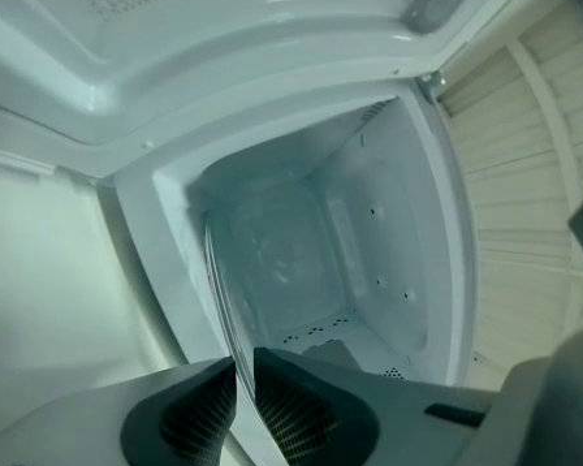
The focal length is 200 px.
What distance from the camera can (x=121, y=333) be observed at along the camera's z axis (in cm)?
7.6

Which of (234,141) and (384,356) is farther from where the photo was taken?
(384,356)

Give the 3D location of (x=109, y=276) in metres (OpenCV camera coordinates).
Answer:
(-0.109, 0.024, 0.085)

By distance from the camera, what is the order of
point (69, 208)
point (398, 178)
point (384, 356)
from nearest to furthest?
1. point (69, 208)
2. point (398, 178)
3. point (384, 356)

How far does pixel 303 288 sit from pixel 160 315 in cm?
29.2

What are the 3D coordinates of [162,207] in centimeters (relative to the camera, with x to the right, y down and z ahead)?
(-7.4, -1.7, 9.8)

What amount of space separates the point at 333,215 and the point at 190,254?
284 millimetres

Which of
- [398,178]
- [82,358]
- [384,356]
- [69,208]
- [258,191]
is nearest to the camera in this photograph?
[82,358]

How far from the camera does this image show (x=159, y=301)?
0.097 m

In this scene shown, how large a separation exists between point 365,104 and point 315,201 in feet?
0.815

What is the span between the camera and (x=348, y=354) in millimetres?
280

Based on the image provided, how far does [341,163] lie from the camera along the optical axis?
0.842ft

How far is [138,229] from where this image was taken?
95 millimetres

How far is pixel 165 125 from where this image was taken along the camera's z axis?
7.8 cm

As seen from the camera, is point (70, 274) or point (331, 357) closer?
point (70, 274)

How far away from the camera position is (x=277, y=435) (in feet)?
0.248

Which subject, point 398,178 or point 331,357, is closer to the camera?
point 398,178

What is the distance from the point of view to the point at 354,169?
0.240 metres

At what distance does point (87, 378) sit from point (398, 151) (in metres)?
0.246

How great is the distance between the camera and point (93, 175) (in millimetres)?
72

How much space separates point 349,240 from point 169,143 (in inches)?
12.29

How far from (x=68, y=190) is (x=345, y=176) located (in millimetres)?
288

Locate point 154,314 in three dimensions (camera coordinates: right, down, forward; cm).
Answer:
(-9.4, 5.6, 10.6)
